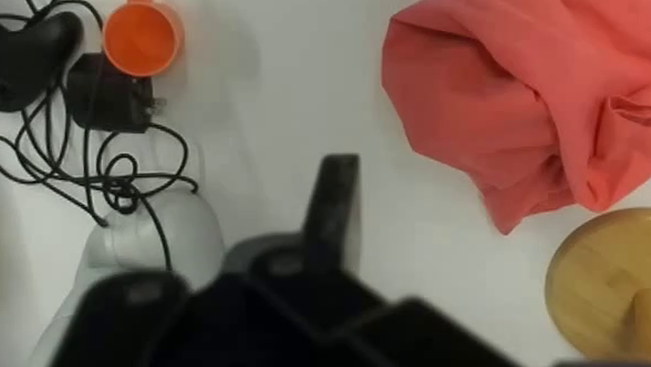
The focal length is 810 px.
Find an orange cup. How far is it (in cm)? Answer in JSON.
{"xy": [141, 39], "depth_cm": 64.7}
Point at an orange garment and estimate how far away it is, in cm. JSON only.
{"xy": [582, 52], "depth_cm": 51.6}
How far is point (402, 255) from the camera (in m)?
0.731
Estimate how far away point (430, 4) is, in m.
0.540
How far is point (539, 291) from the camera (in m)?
0.718
